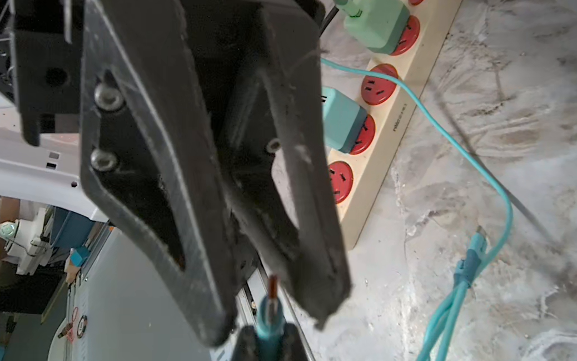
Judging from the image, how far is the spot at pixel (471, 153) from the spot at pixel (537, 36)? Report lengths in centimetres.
9.1 cm.
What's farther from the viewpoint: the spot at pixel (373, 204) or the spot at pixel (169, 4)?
The spot at pixel (373, 204).
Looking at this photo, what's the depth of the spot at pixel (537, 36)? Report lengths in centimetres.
27.0 cm.
